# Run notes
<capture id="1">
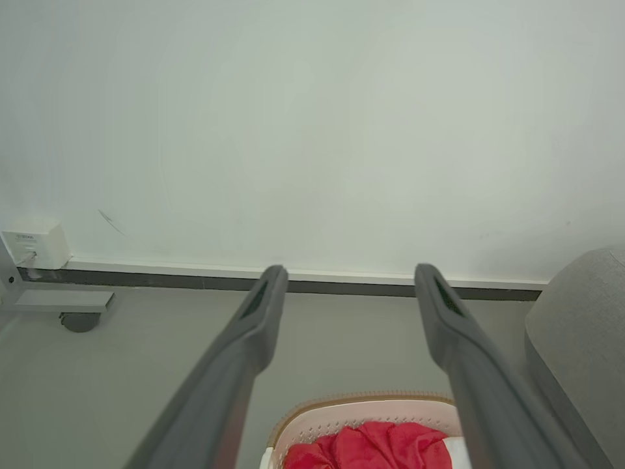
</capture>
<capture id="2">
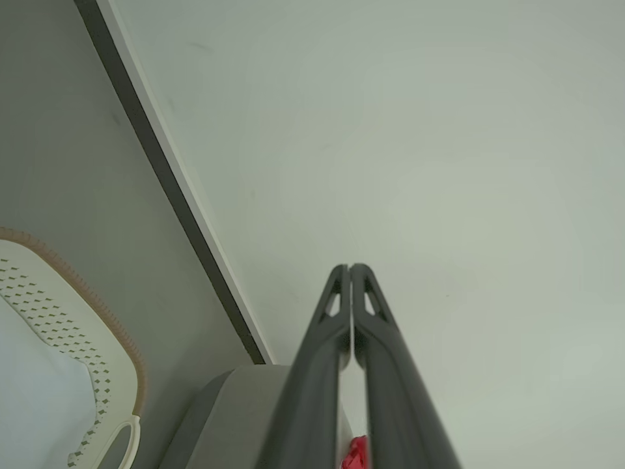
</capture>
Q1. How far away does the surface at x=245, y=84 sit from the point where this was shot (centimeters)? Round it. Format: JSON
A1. {"estimate_cm": 60}

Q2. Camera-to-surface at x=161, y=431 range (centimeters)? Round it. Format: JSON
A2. {"estimate_cm": 64}

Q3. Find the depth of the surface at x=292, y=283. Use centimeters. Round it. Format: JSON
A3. {"estimate_cm": 82}

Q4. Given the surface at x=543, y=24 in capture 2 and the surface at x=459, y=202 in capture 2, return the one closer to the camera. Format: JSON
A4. {"estimate": "surface at x=543, y=24 in capture 2"}

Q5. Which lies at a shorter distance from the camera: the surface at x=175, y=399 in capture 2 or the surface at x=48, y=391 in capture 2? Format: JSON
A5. {"estimate": "surface at x=48, y=391 in capture 2"}

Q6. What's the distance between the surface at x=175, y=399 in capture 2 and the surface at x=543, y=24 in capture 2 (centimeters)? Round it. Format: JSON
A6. {"estimate_cm": 97}

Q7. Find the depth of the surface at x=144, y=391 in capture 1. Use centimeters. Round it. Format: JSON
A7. {"estimate_cm": 57}

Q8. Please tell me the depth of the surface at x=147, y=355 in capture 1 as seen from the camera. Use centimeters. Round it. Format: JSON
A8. {"estimate_cm": 64}

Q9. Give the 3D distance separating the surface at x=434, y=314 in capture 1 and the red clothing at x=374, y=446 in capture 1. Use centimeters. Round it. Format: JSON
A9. {"estimate_cm": 42}

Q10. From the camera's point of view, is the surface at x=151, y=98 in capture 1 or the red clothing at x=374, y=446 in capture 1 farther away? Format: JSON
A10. {"estimate": "surface at x=151, y=98 in capture 1"}

